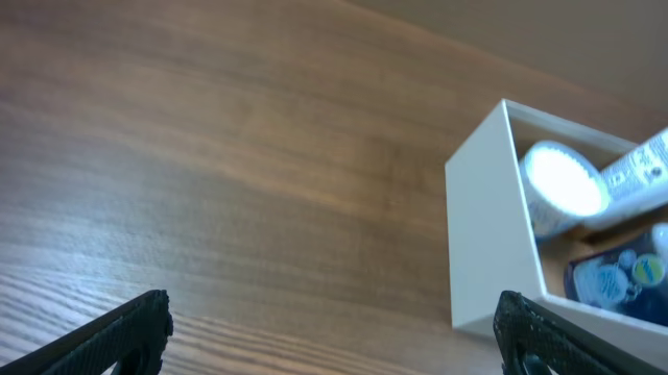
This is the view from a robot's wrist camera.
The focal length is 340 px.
does the surface at (651, 180) exceed 13 centimeters in distance from the camera
Yep.
What's the camera depth reading for the surface at (603, 225)? Reply in plain English.
Looks like 35.2 centimeters.
The surface at (301, 116) and the surface at (419, 303): which of them is farther from the lens? Reply in plain English.
I think the surface at (301, 116).
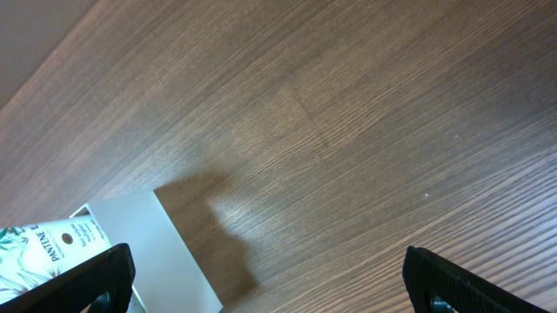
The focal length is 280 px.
does the surface at (523, 253) exceed 19 centimeters in distance from the camera
Yep.
What's the camera depth reading for the surface at (33, 227)? Reply in plain English.
Looks like 25.4 centimeters.
The surface at (403, 81) and the surface at (82, 191): which of them is farther from the lens? Reply in plain English.
I think the surface at (82, 191).
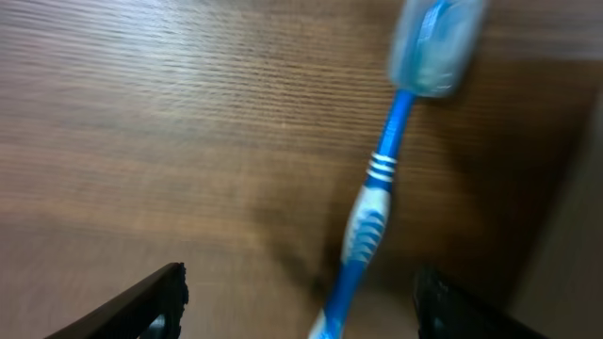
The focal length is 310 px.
does the surface at (549, 40) exceed 20 centimeters in distance from the camera
Nope.
What's the camera depth reading for the surface at (305, 270)? Reply in plain English.
Looks like 15.0 centimeters.
The surface at (74, 276) and the surface at (289, 146): which of them is farther from the lens? Reply in plain English.
I think the surface at (74, 276).
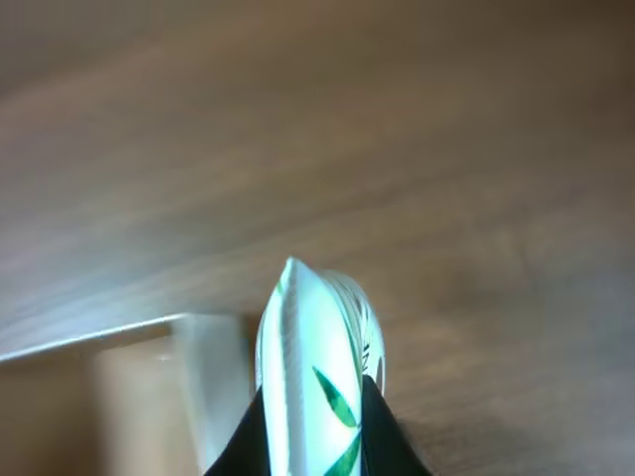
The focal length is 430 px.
does the surface at (48, 205) exceed 29 centimeters in distance from the camera
Yep.
What's the camera depth reading for the surface at (200, 242)? Reply in plain English.
Looks like 37.6 centimeters.
